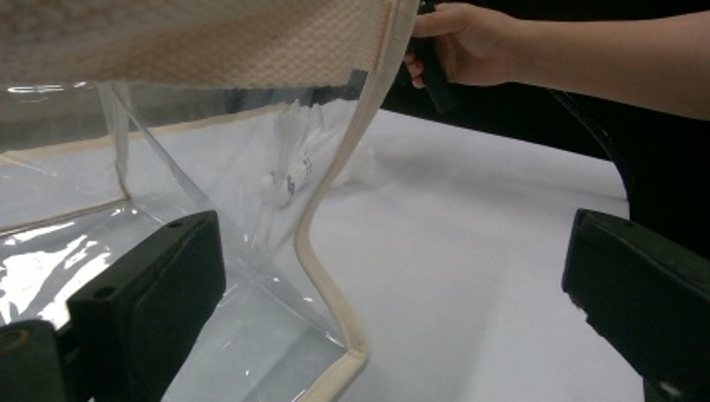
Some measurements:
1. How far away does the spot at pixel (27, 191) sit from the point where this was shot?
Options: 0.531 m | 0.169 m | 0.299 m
0.299 m
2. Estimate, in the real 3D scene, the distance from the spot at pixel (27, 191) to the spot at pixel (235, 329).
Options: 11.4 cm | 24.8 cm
24.8 cm
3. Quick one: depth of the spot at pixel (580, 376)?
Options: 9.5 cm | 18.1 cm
18.1 cm
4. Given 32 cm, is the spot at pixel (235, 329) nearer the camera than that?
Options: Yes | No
Yes
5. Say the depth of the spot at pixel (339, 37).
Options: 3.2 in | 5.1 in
3.2 in
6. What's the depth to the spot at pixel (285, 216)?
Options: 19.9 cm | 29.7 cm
29.7 cm
